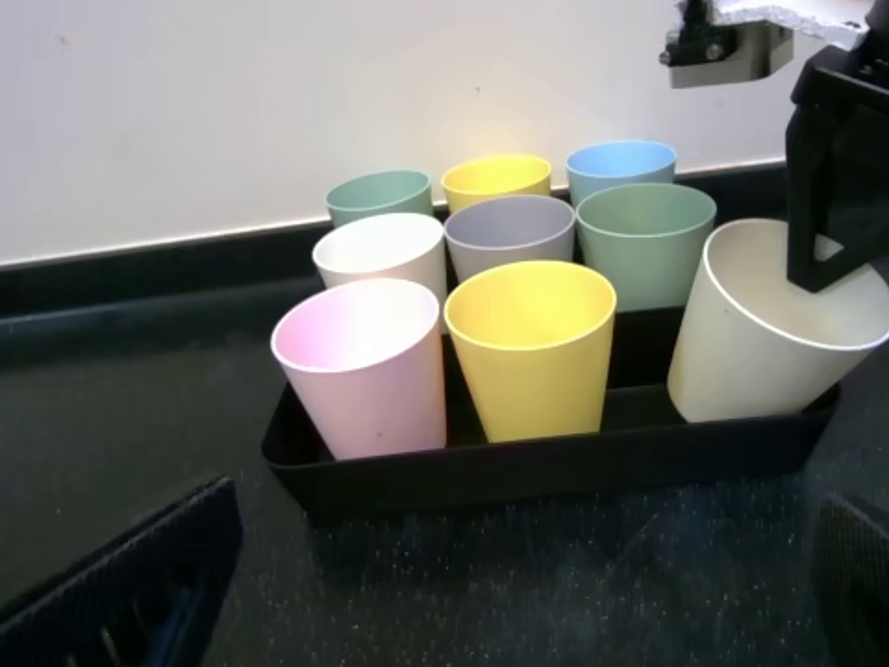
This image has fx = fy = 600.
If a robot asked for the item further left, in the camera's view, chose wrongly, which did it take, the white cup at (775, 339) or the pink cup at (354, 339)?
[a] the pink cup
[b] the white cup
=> b
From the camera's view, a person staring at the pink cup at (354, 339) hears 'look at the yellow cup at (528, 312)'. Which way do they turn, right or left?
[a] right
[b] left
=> a
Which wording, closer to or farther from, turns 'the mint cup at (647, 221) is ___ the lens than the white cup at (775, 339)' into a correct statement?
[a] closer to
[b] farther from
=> b
